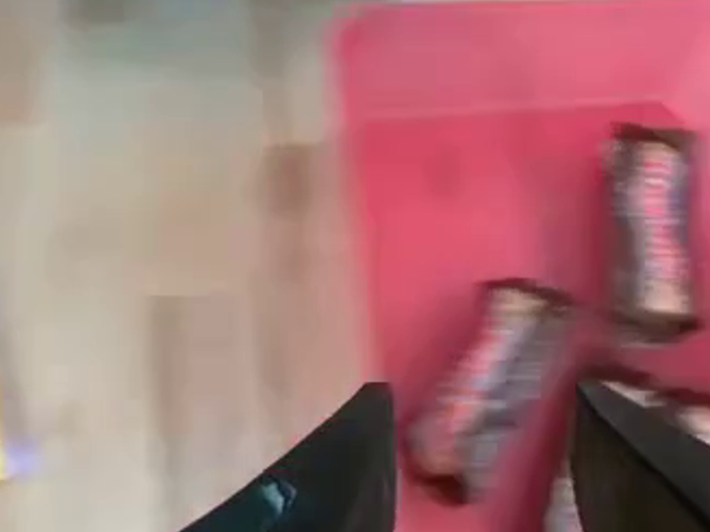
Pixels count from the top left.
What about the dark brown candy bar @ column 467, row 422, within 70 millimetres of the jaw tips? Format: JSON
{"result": false}
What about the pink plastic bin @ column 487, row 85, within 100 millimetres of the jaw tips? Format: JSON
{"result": false}
